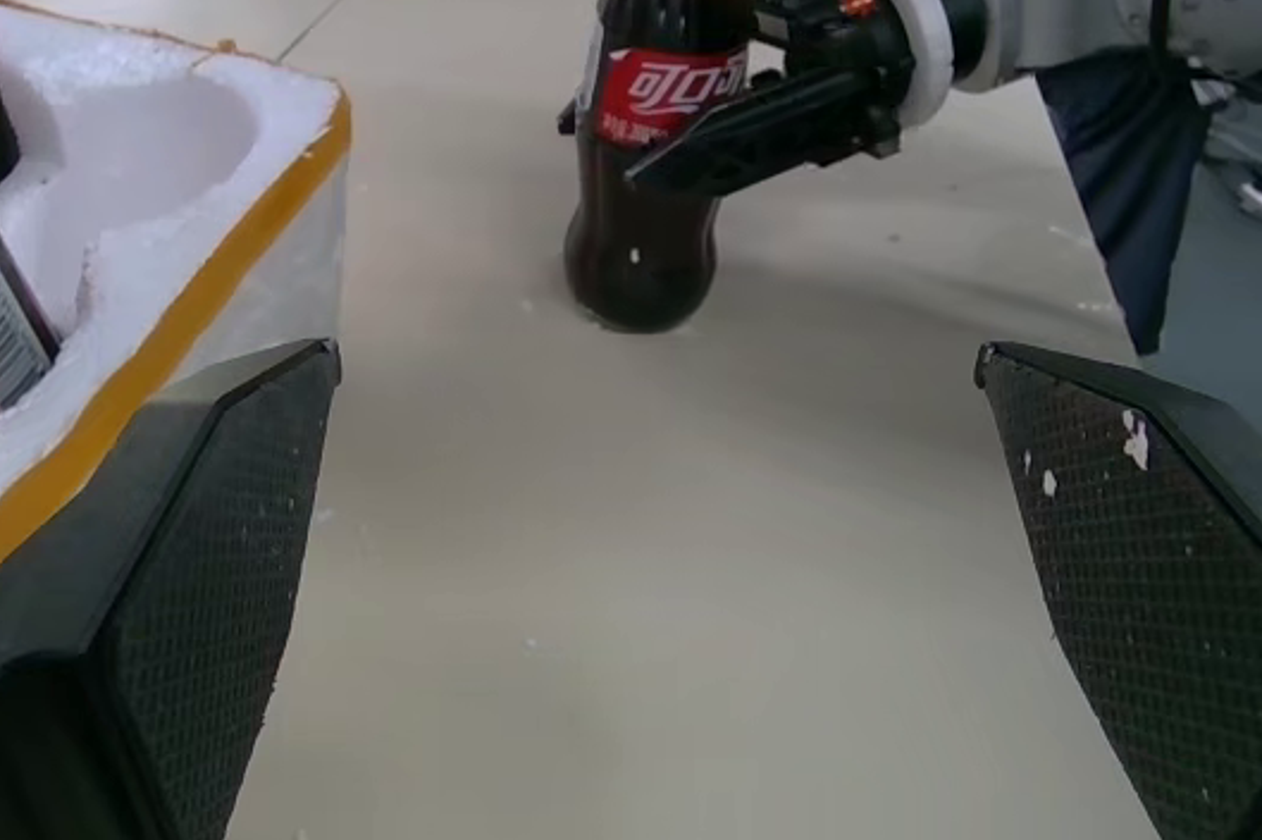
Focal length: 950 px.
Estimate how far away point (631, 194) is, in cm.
30.7
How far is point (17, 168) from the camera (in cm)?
26.2
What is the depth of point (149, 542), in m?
0.063
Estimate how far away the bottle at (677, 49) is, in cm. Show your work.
True size ~ 4.7 cm
Edge pixels: (594, 36), (745, 61)
Size in the image = sqrt((745 - 594)**2 + (61 - 36)**2) = 153 px
Distance from the camera = focal length * true size / size in the image = 950 * 4.7 / 153 = 29.2 cm
